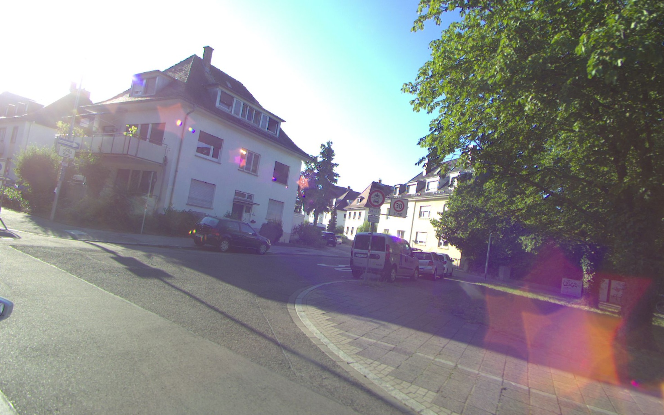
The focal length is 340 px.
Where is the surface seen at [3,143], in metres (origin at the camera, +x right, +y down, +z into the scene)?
(-33.23, -7.12, 34.39)

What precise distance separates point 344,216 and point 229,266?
6747cm

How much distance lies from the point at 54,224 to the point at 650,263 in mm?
19457

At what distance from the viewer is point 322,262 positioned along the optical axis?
17.9 metres

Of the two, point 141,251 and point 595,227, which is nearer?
point 141,251

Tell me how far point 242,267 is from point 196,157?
36.9ft

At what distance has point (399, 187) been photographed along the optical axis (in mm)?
50508

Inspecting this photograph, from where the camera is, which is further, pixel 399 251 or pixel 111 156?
pixel 111 156

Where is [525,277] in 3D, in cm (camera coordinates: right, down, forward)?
(1442, 438, 2559)

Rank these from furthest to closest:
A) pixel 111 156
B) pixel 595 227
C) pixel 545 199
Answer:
pixel 111 156, pixel 545 199, pixel 595 227

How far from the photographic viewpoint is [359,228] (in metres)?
58.7

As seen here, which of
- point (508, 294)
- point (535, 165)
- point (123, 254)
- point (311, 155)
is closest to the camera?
point (123, 254)

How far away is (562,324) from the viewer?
9.37 meters

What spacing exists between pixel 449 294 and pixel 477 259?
18914 mm

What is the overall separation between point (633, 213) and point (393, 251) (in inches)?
291

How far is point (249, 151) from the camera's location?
23182 mm

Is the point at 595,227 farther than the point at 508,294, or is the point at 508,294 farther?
the point at 508,294

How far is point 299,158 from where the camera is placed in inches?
1091

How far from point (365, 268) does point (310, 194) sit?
2041 centimetres

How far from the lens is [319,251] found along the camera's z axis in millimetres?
25773

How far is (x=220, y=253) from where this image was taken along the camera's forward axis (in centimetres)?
1425

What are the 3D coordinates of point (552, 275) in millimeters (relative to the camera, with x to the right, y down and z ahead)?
(18231, 4738, 28418)

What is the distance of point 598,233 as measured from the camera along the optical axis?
13.4m
